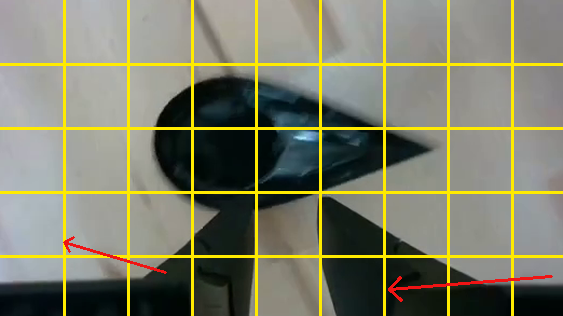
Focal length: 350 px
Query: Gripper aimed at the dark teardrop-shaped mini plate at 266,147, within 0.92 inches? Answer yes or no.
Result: Yes
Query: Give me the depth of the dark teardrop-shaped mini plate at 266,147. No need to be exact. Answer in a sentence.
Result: The camera is 5 inches from the dark teardrop-shaped mini plate at 266,147.
